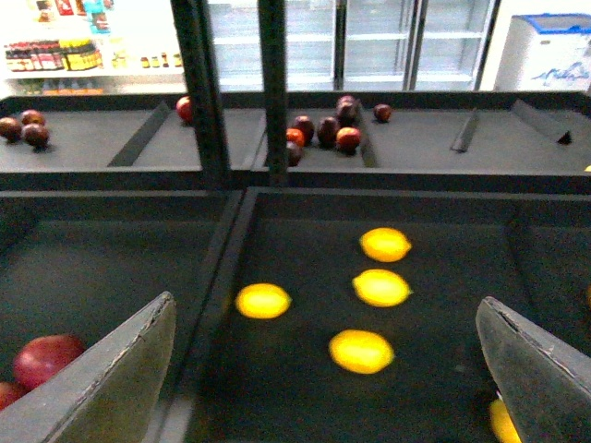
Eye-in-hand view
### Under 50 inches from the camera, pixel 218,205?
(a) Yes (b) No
a

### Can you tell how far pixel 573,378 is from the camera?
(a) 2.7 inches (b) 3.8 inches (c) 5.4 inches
a

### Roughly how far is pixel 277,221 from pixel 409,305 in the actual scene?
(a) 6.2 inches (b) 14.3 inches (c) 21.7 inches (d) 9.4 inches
b

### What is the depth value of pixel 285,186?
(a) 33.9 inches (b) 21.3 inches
a

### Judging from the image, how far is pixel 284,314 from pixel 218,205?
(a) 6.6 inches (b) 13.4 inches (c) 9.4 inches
b

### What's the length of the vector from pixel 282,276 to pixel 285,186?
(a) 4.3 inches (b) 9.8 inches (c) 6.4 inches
b

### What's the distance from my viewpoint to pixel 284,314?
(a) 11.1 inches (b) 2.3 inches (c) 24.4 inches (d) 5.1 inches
c

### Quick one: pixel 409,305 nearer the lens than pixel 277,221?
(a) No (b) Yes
b

